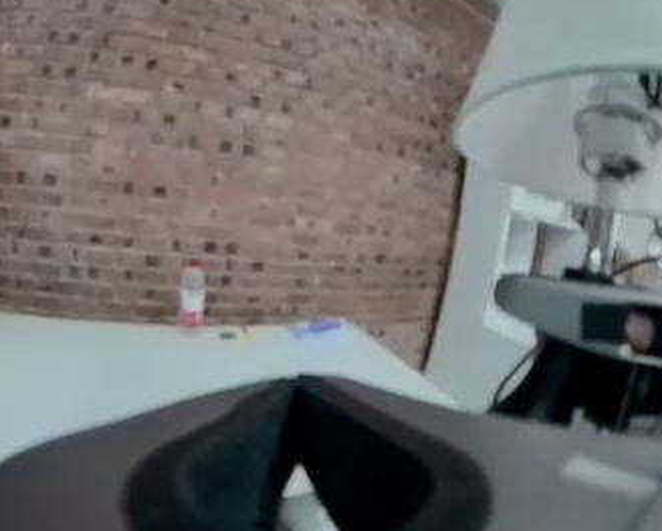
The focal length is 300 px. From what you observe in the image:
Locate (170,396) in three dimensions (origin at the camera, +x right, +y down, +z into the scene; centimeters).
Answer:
(-31.6, 27.6, 54.9)

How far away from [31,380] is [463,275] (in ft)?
5.01

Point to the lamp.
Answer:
(622, 67)

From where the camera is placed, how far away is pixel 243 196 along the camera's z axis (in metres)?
0.96

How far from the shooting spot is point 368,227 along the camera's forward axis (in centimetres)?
122.3

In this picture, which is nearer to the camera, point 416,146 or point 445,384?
point 416,146

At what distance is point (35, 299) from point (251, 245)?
0.76 m

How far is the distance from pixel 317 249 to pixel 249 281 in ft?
0.93

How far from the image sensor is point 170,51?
73.0 centimetres

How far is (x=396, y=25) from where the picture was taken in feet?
3.51

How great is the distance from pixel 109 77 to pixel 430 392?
127.5 cm

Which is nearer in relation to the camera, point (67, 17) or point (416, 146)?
point (67, 17)

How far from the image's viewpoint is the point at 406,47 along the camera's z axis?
111.5 centimetres

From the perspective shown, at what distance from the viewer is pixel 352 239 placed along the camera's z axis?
120.1 cm

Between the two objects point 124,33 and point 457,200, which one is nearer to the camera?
point 124,33

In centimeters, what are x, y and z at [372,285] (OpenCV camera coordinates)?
(17.6, 8.7, 130.6)

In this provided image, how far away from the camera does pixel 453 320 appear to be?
1.40 m

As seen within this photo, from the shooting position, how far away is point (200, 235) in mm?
928
